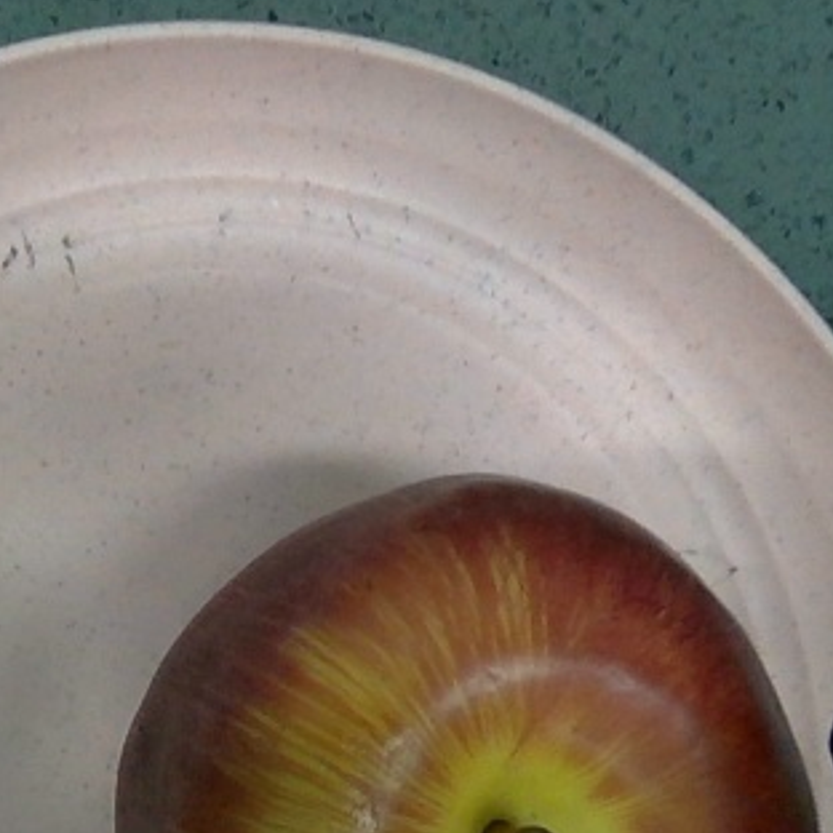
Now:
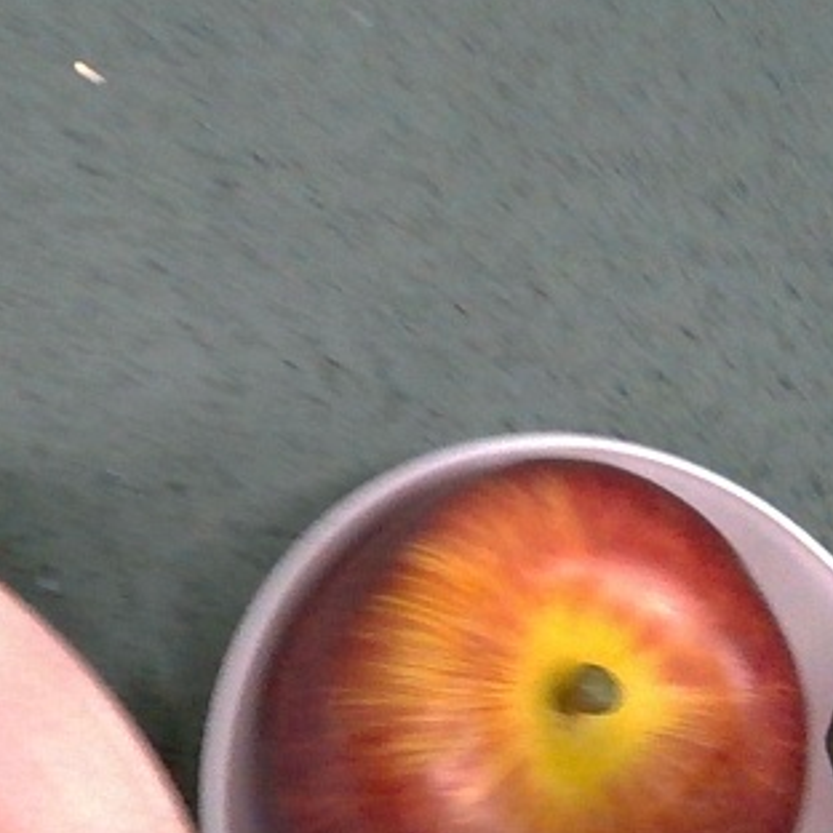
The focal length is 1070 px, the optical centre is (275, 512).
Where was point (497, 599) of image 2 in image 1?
moved
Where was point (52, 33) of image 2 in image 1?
out of view
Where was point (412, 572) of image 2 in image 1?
moved
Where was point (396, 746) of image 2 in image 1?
moved
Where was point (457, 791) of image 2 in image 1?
moved
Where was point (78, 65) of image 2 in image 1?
out of view
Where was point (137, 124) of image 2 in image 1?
out of view
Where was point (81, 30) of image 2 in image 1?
out of view
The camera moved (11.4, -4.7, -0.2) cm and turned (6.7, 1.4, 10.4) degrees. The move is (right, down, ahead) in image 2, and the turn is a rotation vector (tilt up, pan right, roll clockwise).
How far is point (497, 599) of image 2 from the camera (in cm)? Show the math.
Match in image 1: it moved, so can't triangulate
Depth by eye ≈ 14.2 cm
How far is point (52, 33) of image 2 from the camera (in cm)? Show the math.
Match in image 1: out of view, so can't triangulate
Depth by eye ≈ 26.6 cm
